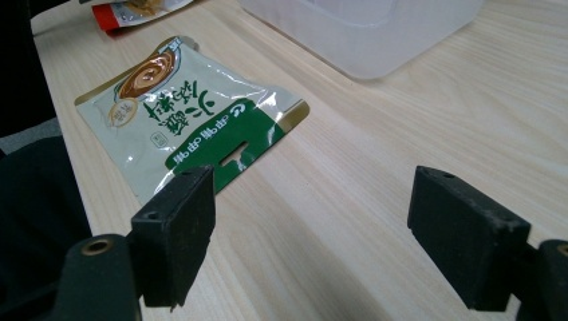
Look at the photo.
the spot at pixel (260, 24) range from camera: 299 millimetres
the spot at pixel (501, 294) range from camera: 67 millimetres
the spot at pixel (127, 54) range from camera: 310 millimetres
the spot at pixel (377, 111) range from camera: 202 millimetres
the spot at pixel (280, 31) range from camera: 285 millimetres
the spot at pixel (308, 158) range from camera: 187 millimetres
